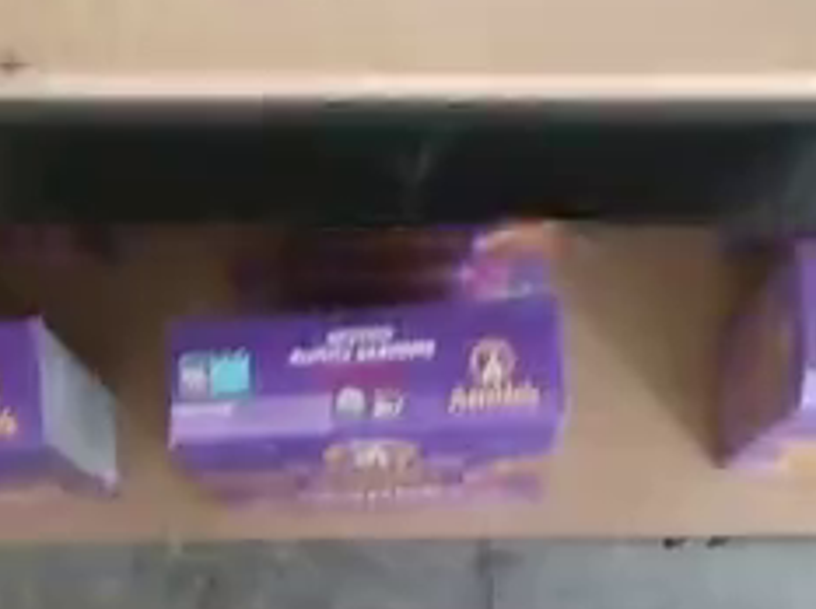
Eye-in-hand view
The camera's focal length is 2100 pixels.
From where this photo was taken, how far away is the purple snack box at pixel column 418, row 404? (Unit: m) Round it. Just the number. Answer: 0.75
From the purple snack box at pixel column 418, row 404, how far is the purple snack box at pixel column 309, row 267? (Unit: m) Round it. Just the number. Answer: 0.17
